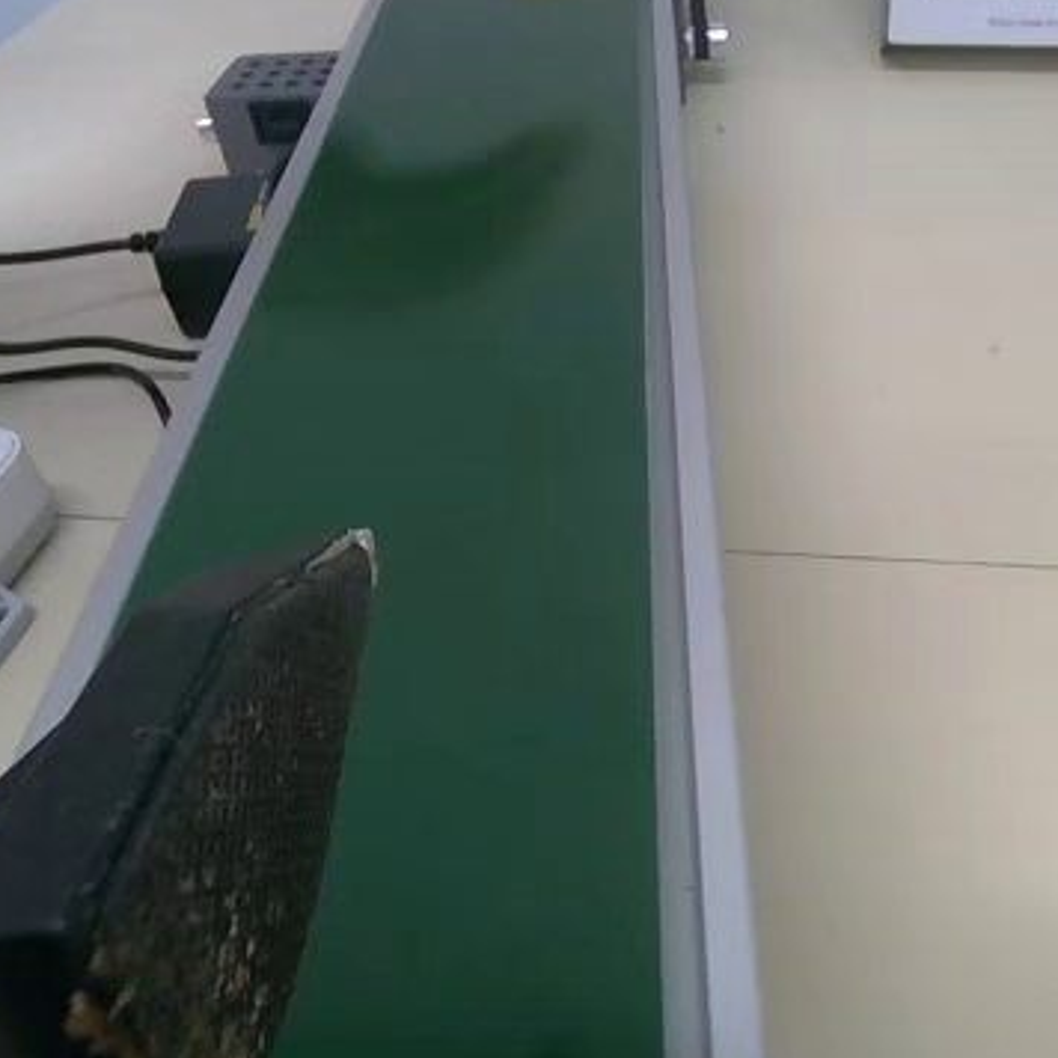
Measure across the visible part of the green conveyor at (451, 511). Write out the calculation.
Physical size: about 9.7 cm
Edge pixels: (120, 537), (713, 491)
Apparent size = sqrt((713 - 120)^2 + (537 - 491)^2) = 595 px
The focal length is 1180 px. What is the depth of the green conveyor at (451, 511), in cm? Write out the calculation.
Depth = focal length * physical size / apparent size = 1180 * 9.7 / 595 = 19.2 cm
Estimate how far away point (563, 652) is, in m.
0.167
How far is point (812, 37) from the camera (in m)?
0.512
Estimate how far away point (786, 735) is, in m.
0.234
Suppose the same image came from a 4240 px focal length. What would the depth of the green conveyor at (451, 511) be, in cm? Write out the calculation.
Depth = focal length * physical size / apparent size = 4240 * 9.7 / 595 = 69.1 cm
